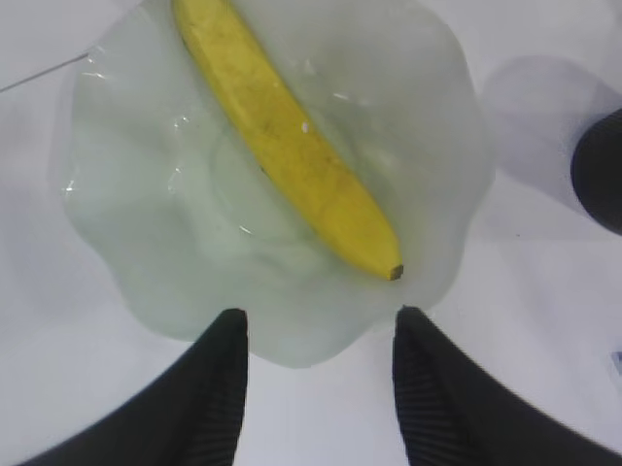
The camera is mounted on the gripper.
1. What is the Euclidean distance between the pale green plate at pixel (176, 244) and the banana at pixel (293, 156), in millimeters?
~84 mm
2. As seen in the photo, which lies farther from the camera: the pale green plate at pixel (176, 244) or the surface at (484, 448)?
the pale green plate at pixel (176, 244)
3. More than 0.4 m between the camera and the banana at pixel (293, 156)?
no
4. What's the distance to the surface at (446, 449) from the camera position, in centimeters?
~7.9 cm
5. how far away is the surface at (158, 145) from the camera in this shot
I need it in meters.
~0.285 m
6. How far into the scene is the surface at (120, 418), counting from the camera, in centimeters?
~7.3 cm
